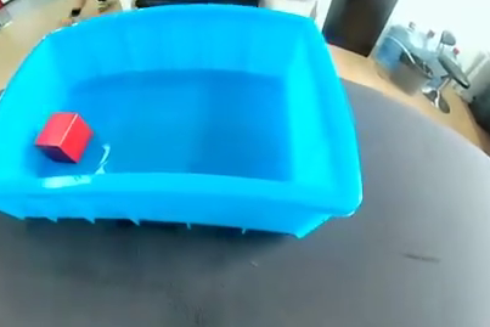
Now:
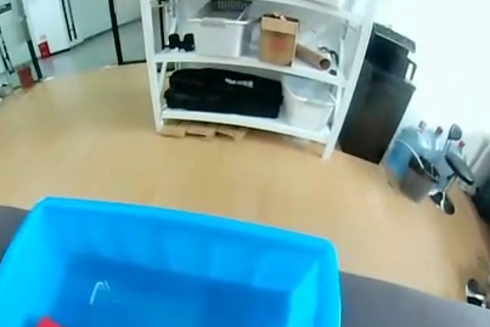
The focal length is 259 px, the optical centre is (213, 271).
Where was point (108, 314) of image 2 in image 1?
[113, 112]
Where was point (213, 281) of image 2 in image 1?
[210, 73]
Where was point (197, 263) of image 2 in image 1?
[195, 55]
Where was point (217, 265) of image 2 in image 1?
[212, 54]
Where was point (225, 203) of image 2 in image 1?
hidden
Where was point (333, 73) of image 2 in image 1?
out of view
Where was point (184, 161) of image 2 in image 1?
hidden
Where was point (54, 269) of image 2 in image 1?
[57, 95]
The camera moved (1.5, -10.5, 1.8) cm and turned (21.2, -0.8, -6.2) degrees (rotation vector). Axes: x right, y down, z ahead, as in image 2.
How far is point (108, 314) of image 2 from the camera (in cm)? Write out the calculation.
Same point in image 1: (113, 112)
Lens distortion: too large to triangulate
Depth: about 19.8 cm
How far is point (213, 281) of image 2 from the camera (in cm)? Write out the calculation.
Same point in image 1: (210, 73)
Lens distortion: too large to triangulate
Depth: about 21.0 cm
